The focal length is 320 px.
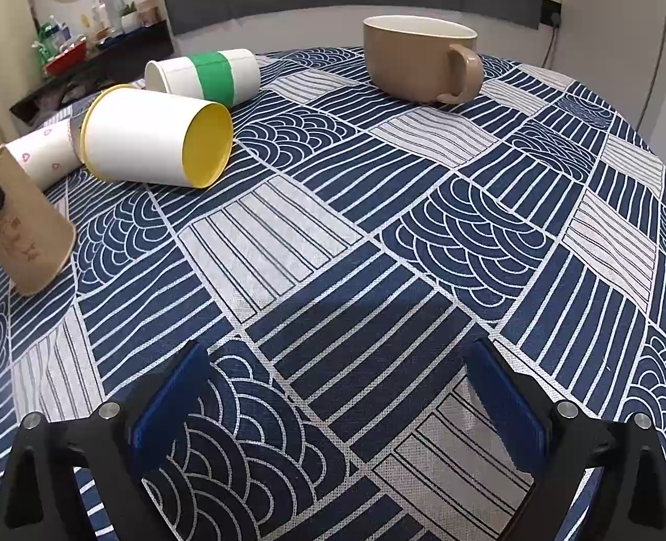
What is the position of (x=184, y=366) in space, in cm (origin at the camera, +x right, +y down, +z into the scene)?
(-4.9, 3.2, 9.5)

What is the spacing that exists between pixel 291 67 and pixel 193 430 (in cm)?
37.1

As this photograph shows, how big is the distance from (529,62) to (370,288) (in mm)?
1038

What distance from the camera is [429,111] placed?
236 mm

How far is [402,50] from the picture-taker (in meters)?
0.198

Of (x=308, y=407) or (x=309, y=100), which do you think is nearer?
(x=308, y=407)

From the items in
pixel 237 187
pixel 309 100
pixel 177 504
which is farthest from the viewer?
pixel 309 100

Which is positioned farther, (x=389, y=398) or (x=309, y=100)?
(x=309, y=100)

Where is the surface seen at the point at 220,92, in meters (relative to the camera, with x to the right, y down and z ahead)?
(-0.094, -0.147, 0.224)

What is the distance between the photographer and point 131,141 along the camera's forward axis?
15.3 centimetres

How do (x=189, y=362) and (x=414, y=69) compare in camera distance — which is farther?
(x=414, y=69)

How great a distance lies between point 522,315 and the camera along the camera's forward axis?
0.408ft

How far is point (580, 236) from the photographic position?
0.147 metres

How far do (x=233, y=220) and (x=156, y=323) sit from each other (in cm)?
7.1

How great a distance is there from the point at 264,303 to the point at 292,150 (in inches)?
4.72

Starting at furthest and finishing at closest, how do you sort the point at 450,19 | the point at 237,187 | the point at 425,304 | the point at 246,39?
the point at 246,39 > the point at 450,19 > the point at 237,187 > the point at 425,304

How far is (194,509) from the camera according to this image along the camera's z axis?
0.085 metres

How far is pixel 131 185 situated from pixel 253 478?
0.719 feet

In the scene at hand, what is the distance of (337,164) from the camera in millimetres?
192

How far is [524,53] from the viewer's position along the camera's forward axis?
0.674 m

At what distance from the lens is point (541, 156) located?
195 mm

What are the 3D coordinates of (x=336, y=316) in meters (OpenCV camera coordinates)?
(0.002, 0.019, 0.133)

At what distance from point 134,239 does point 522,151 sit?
0.911 ft
